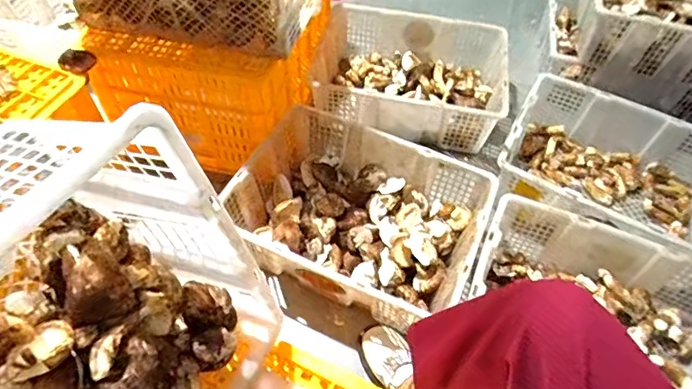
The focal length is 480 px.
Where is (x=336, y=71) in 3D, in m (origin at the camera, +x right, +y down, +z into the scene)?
(-0.025, -0.324, 1.259)

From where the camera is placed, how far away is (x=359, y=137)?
1.016 meters

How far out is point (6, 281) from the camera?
44.5 cm

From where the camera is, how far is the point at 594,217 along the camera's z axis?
0.894 meters

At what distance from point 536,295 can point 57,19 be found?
1.496 meters

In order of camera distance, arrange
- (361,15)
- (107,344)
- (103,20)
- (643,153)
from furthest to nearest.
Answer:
1. (361,15)
2. (643,153)
3. (103,20)
4. (107,344)

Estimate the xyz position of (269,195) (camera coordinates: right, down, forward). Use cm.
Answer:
(-16.4, 0.2, 102.8)

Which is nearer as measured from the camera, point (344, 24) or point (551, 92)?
point (551, 92)

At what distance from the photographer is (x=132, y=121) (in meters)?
0.335

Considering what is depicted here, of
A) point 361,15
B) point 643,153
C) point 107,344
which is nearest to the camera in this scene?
point 107,344

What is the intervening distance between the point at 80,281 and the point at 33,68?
631mm

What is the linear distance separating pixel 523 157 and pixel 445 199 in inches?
11.00

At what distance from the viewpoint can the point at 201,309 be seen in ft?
1.679

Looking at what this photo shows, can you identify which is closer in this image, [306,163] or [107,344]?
[107,344]

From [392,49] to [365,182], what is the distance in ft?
1.592

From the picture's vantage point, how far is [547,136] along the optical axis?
45.28 inches

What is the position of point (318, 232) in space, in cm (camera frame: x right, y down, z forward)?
(-5.5, 7.6, 95.6)

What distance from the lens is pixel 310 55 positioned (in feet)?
3.826

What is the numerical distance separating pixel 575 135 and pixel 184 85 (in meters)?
0.901

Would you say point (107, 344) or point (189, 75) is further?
point (189, 75)

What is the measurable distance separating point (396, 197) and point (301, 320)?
315 mm

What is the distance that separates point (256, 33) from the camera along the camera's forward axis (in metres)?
0.866

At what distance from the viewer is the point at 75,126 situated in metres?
0.383
